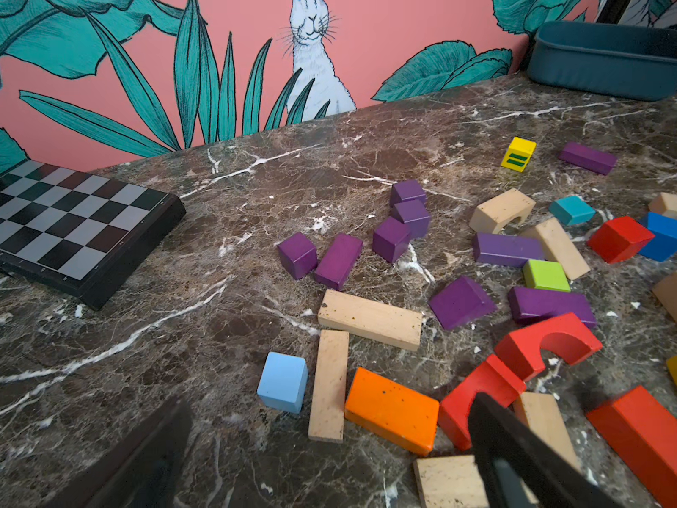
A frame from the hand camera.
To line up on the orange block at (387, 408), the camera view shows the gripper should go down.
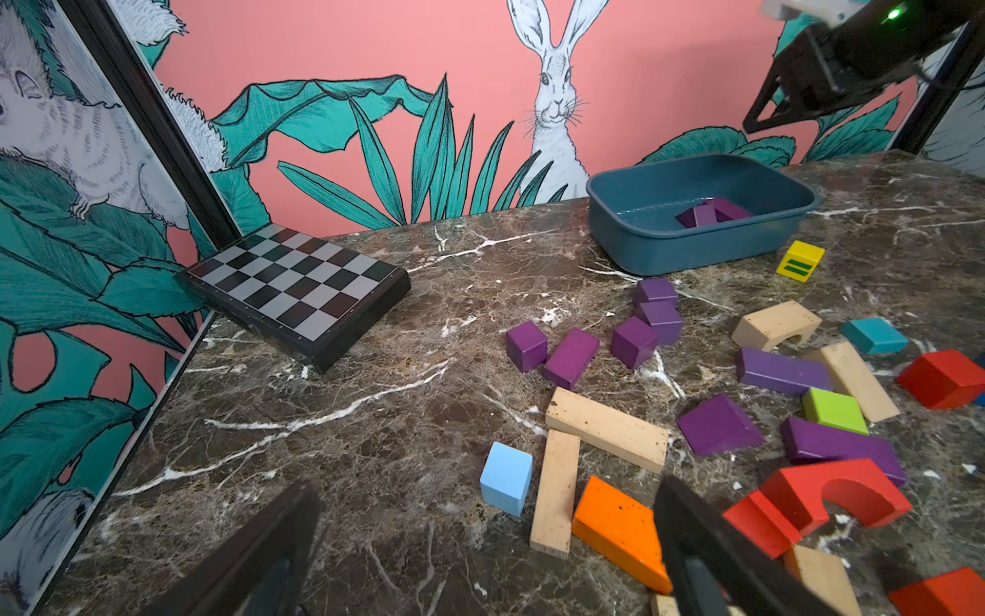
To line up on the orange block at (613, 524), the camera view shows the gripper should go down.
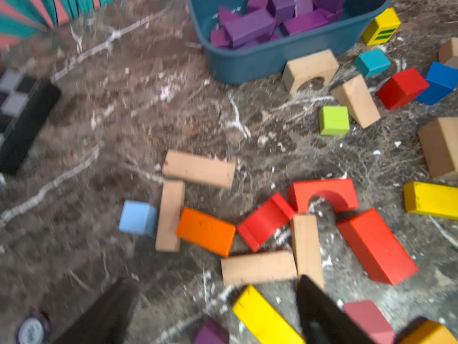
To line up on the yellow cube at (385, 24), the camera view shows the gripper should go up.
